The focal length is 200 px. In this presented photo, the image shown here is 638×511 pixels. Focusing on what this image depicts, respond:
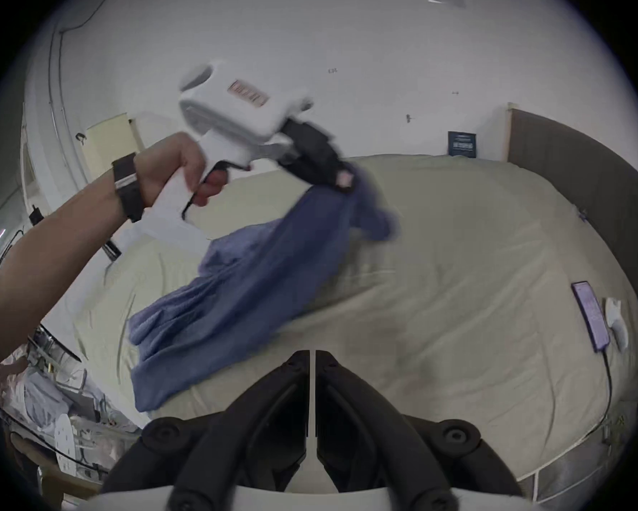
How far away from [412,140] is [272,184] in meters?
0.739

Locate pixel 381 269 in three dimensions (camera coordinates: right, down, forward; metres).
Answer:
(0.109, 0.024, 0.344)

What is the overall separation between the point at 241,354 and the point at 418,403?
244mm

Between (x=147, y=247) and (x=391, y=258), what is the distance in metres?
0.886

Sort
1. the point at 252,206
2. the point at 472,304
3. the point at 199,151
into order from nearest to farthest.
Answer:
the point at 199,151, the point at 472,304, the point at 252,206

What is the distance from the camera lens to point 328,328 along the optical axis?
0.914 feet

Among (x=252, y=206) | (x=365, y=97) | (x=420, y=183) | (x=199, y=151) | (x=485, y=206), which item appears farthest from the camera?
(x=365, y=97)

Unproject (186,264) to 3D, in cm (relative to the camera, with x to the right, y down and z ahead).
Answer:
(-35.7, 2.2, 47.6)

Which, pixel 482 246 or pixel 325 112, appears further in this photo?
pixel 325 112

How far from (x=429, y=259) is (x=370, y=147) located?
0.835 m

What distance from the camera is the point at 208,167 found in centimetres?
16.3

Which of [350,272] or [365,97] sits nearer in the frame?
[350,272]

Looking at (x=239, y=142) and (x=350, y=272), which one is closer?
(x=239, y=142)

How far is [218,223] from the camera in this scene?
0.620m

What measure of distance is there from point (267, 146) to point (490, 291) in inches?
15.05

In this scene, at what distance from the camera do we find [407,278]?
0.318 metres

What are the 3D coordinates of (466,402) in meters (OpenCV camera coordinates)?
(0.179, 0.174, 0.160)

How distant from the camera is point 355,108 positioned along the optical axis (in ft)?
2.746

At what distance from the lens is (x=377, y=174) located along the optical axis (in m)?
0.691

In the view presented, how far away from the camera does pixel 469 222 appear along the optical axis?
392 mm

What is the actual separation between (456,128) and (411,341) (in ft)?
3.660

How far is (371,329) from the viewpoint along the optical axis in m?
0.266

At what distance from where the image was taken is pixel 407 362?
22.0 cm
